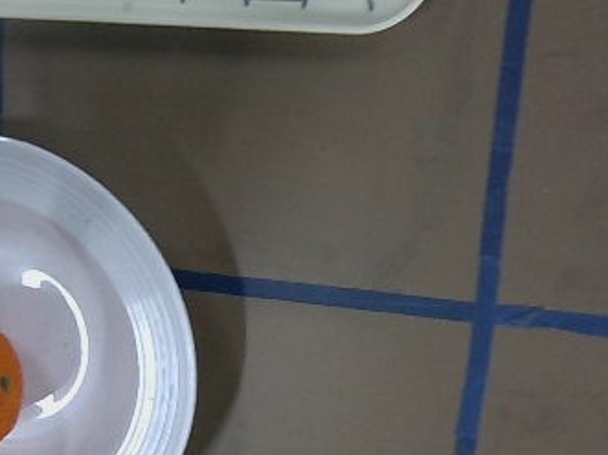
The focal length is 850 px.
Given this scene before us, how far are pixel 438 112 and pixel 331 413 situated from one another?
15.3 centimetres

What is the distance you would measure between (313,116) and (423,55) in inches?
2.18

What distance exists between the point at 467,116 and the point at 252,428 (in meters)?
0.183

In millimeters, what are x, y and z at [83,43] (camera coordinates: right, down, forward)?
(-104, -87, 399)

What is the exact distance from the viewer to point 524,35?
379 millimetres

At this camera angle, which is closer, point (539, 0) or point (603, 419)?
point (539, 0)

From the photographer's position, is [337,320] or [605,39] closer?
[605,39]

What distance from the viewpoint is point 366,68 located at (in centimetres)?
38.8

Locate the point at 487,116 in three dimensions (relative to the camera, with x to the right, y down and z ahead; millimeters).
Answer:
(81, -49, 386)

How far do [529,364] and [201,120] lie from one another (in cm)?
19.1

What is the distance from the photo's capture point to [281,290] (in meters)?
0.410

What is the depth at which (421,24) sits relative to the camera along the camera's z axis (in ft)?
1.254

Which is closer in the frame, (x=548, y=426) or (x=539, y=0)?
(x=539, y=0)

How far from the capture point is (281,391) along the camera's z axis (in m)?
0.418

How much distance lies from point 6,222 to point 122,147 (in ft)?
0.218

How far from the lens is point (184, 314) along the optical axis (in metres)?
0.384

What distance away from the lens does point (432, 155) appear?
39.1cm

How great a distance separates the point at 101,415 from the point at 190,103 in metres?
0.159

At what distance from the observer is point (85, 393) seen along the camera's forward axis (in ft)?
1.377

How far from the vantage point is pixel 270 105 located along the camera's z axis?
15.54 inches

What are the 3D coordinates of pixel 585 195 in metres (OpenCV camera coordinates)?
(0.124, -0.014, 0.388)
